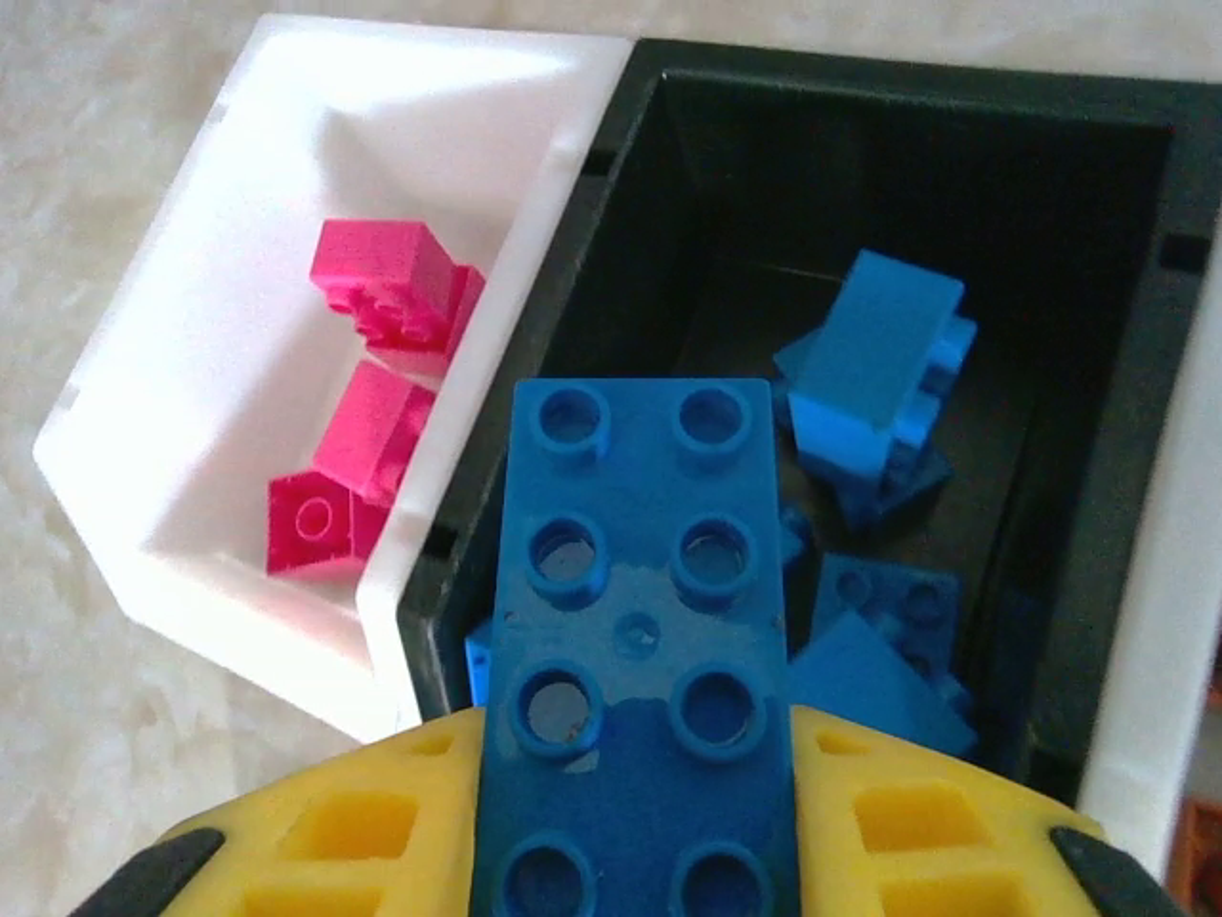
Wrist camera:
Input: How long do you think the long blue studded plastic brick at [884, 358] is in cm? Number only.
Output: 4.2
